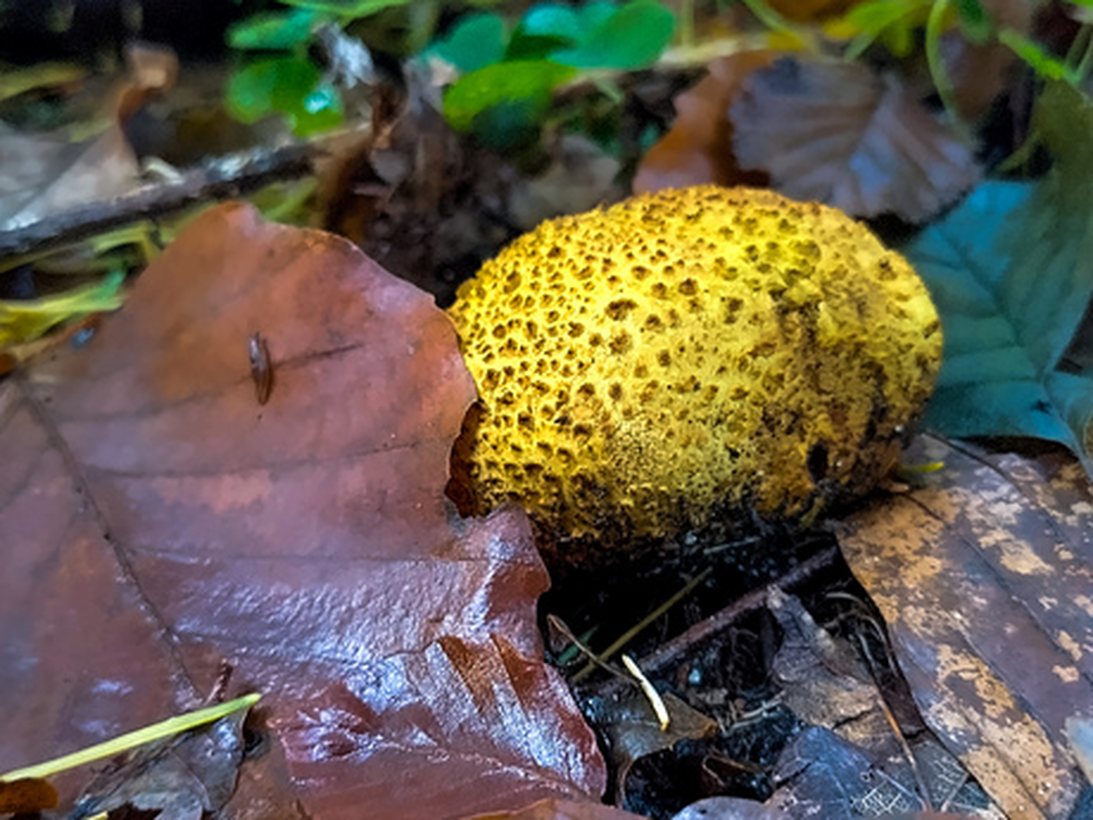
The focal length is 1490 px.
will need to grip the mushroom cap near <692, 362>, how wide is it
Answer:
2.1 inches
Camera distance of the thin twig near <725, 619>?
Answer:
6.7 inches
Taking depth into account, what's the distance between the small insect on leaf near <260, 367> and the mushroom cap near <692, 362>?
Answer:
2.0 inches
checking depth order, the mushroom cap near <692, 362> or the green leaf near <504, 89> nearer the camera?
Answer:
The mushroom cap
